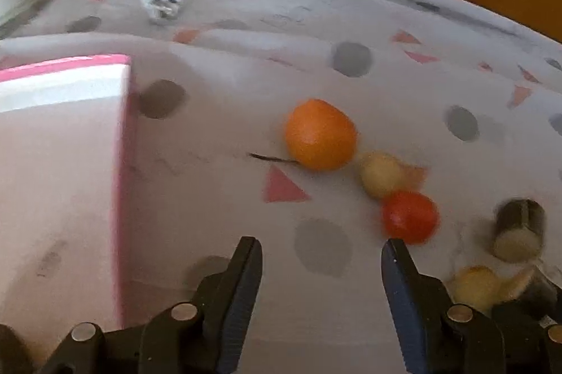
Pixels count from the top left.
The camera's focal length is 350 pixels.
**Question:** What's the actual width across the orange at column 321, row 136 (centimeters)? Roughly is fine.
**Answer:** 4 centimeters

